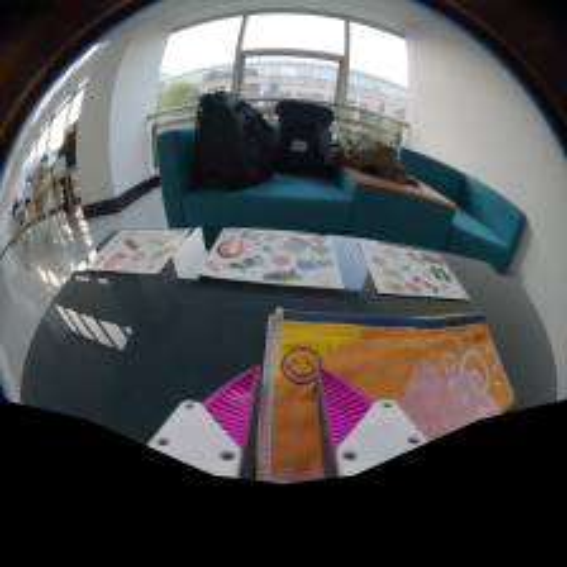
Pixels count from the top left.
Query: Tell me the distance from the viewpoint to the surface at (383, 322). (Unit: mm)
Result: The surface at (383, 322) has a depth from the camera of 242 millimeters.
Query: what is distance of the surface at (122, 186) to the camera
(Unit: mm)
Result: The camera sees the surface at (122, 186) at a depth of 1814 millimeters.
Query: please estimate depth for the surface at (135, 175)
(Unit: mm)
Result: From where the picture was taken, the surface at (135, 175) is about 1991 millimeters away.
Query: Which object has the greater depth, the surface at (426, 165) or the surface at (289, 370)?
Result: Measured from the camera, the farther of the surface at (426, 165) and the surface at (289, 370) is the surface at (426, 165).
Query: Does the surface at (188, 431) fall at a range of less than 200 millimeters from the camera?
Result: yes
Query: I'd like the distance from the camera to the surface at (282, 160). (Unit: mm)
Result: Judging by eye, the surface at (282, 160) is 969 millimeters from the camera.
